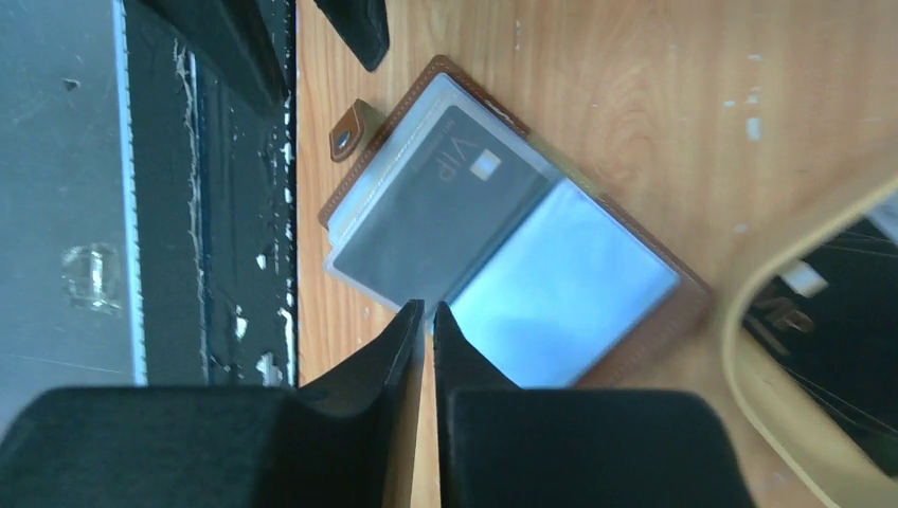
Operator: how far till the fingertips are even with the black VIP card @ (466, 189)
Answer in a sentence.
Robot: Measured along the approach axis, the fingertips are short of the black VIP card @ (466, 189) by 6.5cm.
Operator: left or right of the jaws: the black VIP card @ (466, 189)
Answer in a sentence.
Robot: With the gripper as reference, the black VIP card @ (466, 189) sits to the right.
